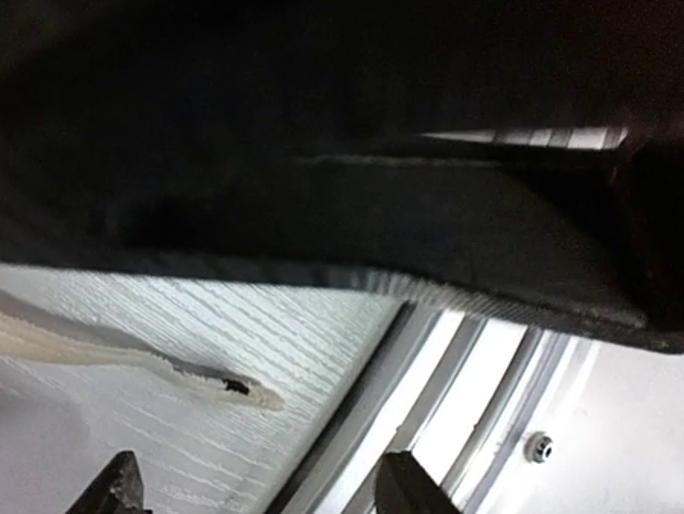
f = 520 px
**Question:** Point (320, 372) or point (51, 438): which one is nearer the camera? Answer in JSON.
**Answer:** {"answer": "point (51, 438)"}

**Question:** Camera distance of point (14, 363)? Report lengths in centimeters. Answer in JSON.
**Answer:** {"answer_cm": 9.6}

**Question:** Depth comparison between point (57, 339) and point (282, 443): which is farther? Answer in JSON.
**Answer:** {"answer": "point (282, 443)"}

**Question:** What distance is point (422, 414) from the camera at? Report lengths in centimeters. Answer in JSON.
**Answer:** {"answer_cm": 14.7}

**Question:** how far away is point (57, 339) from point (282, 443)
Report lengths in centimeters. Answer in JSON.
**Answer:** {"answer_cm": 6.5}

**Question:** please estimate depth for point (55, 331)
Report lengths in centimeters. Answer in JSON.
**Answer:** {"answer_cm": 10.0}

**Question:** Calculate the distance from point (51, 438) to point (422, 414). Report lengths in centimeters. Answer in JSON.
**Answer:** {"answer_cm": 10.0}

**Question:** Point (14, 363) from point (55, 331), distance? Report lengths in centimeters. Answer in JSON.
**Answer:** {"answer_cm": 1.2}

